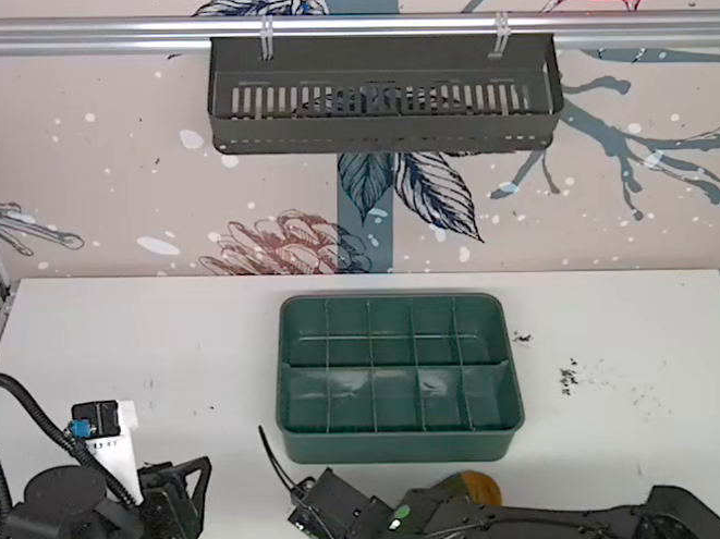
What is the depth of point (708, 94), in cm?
103.3
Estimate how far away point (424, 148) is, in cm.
110.6
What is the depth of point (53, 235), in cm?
120.1
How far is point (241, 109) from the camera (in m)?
0.942
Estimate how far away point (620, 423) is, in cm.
107.2
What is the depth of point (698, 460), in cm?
103.0
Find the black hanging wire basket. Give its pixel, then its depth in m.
(270, 94), 0.952 m
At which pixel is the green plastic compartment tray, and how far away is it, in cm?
(365, 378), 108.8 cm
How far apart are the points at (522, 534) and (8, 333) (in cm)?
87.8
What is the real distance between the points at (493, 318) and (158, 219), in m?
0.513
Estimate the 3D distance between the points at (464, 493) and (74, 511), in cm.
54.1
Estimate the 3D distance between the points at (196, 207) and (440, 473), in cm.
53.0
